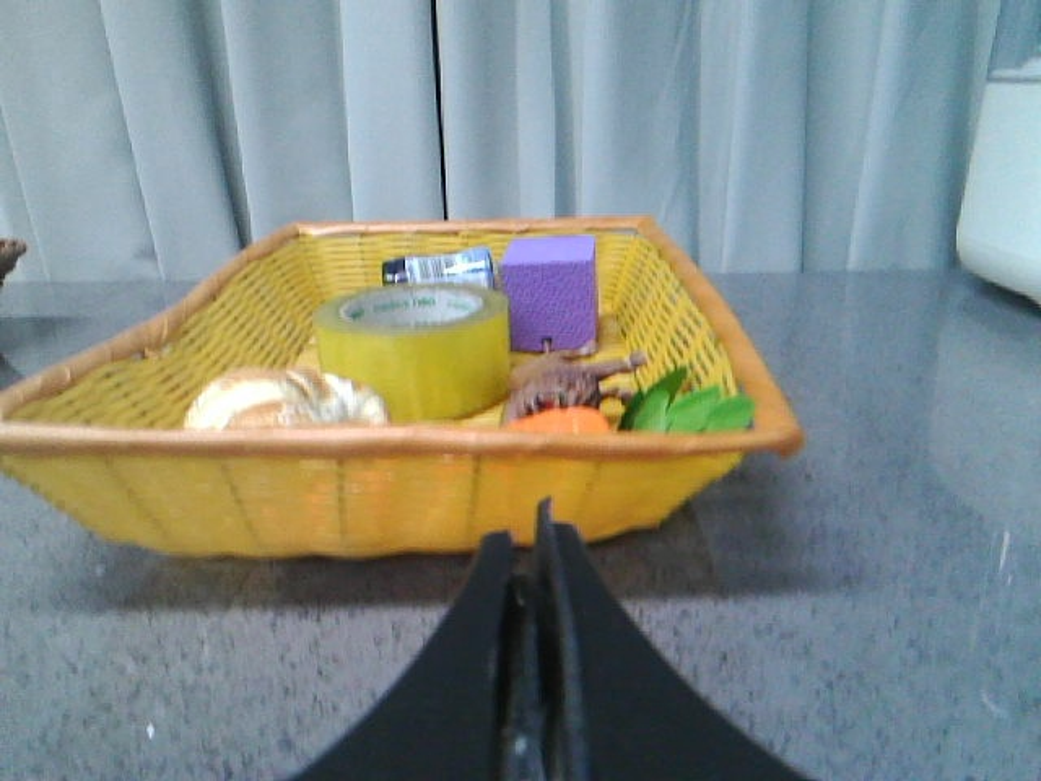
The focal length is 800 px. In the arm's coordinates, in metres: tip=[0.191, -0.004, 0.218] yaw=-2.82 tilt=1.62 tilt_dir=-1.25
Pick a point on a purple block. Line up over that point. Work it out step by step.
Purple block: pixel (552, 292)
Spot straight below the gripper: below the image
Error right in the image ~ 0.015 m
Error up in the image ~ 0.397 m
Image right, in the arm's axes = (cos(yaw), sin(yaw)) = (cos(-2.82), sin(-2.82)) = (-0.949, -0.316)
Image up, in the arm's axes = (-sin(yaw), cos(yaw)) = (0.316, -0.949)
Move = error right * image right + error up * image up = 0.015 * (-0.949, -0.316) + 0.397 * (0.316, -0.949) = (0.111, -0.381) m
New position = tip + move = (0.191, -0.004) + (0.111, -0.381) = (0.302, -0.385) m
Length of the move = sqrt(0.111**2 + (-0.381)**2) = 0.397 m
Lined up before the move (within 0.02 m)? 0.397 >= 0.02, so no
